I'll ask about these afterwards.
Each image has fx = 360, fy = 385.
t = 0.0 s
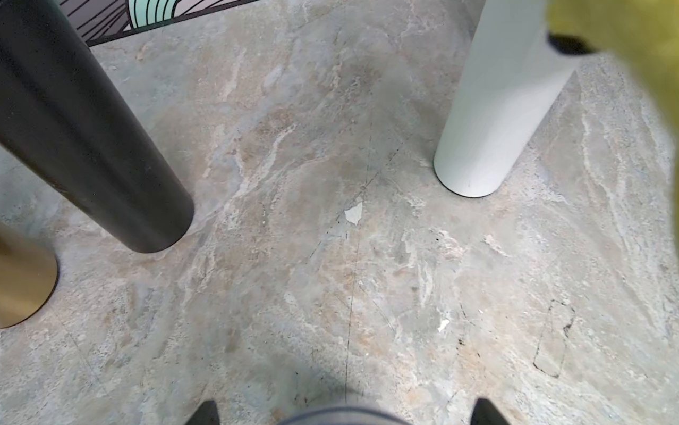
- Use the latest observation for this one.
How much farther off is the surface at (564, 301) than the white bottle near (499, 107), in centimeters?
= 4.4
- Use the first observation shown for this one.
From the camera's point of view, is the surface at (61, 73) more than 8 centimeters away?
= yes
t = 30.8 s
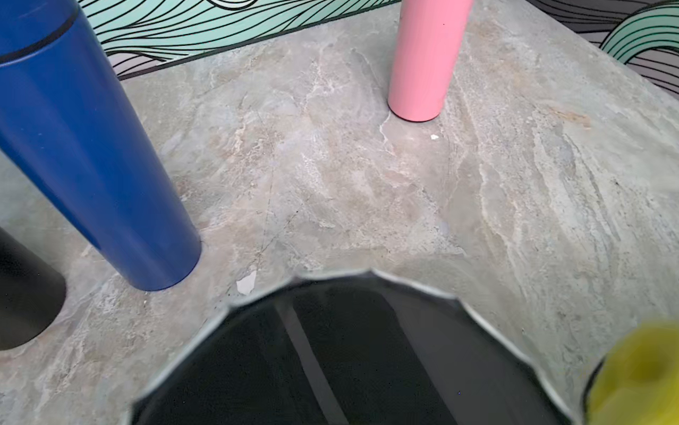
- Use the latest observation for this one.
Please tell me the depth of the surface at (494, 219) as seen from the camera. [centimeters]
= 34.0
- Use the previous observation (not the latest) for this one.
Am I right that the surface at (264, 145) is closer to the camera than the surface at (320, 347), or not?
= no
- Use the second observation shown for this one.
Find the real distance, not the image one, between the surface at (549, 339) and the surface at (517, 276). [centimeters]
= 5.1
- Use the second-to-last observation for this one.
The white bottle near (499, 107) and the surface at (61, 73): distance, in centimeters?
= 24.8
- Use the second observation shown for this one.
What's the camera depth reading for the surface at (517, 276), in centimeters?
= 30.7
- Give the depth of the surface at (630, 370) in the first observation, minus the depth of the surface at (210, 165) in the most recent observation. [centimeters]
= -11.3
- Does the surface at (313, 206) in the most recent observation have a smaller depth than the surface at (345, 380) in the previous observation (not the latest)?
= no
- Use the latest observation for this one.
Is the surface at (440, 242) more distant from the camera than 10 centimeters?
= yes
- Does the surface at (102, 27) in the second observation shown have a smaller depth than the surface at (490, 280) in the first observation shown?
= no
